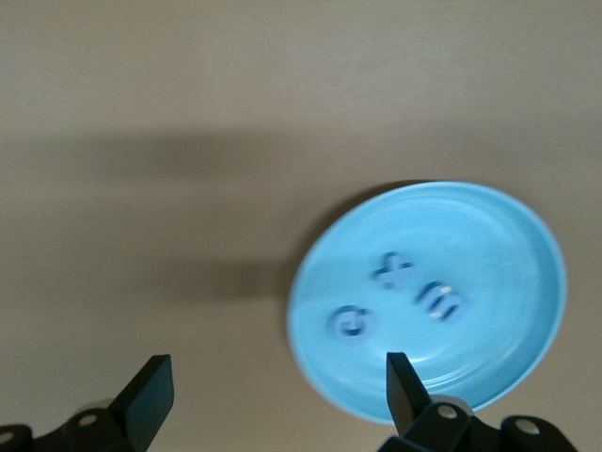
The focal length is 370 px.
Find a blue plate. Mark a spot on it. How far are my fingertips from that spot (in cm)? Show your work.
Where the fingertips would meet: pixel (279, 360), depth ≈ 16.4 cm
Blue plate: pixel (508, 245), depth ≈ 26.5 cm
Ahead = object depth − fingertip depth = 26.5 − 16.4 = 10.1 cm
Right of the fingertips ≈ 16.1 cm
Down from the fingertips ≈ -4.7 cm
Distance = √(ahead² + right² + down²) = √(10.1² + 16.1² + (-4.7)²) = 19.6 cm
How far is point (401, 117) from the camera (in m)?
0.24
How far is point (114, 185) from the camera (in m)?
0.25
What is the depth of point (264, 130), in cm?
24.1
